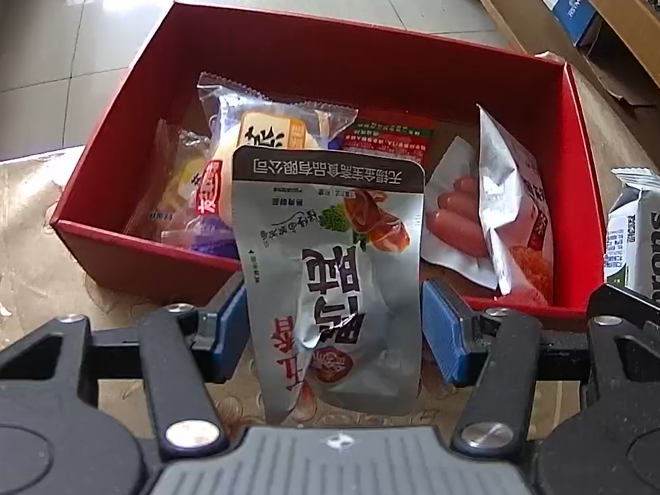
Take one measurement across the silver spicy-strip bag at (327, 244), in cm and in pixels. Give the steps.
Actual size ≈ 7.5 cm
Endpoints: (324, 400), (329, 151)
Size in pixels = √((329 - 324)² + (400 - 151)²) = 249 px
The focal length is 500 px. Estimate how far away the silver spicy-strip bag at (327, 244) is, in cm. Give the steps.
Depth = focal length · actual size / size in pixels = 500 · 7.5 / 249 = 15.1 cm
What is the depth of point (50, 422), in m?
0.057
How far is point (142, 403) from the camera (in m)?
0.232
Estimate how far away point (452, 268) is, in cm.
28.5
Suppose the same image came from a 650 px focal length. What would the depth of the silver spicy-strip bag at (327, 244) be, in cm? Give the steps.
Depth = focal length · actual size / size in pixels = 650 · 7.5 / 249 = 19.6 cm
